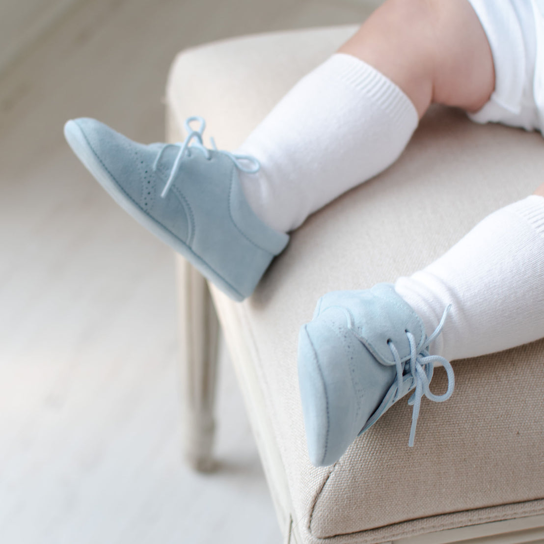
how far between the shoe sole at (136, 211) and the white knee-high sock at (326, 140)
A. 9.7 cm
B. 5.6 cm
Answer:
A
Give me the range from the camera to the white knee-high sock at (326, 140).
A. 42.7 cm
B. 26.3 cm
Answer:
A
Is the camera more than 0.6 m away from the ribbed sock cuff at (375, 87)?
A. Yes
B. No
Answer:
B
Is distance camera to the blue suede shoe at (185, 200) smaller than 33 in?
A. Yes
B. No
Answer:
A
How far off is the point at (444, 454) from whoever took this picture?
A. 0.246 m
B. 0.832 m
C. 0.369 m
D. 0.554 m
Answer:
C
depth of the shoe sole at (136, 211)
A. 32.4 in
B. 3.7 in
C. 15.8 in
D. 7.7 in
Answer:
C
